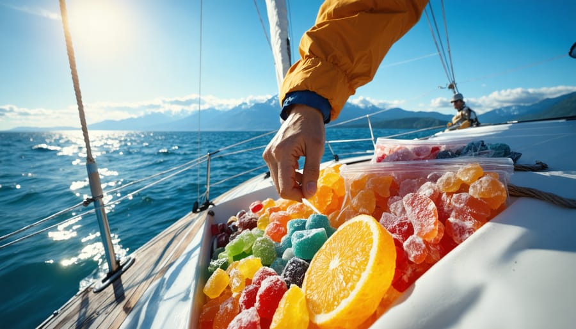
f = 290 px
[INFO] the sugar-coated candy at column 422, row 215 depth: 214 millimeters
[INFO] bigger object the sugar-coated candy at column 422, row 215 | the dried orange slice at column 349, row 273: the dried orange slice
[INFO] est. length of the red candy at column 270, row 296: 34 millimeters
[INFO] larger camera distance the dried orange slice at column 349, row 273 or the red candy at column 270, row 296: the red candy
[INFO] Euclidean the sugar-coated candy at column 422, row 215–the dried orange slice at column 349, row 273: 75 millimeters
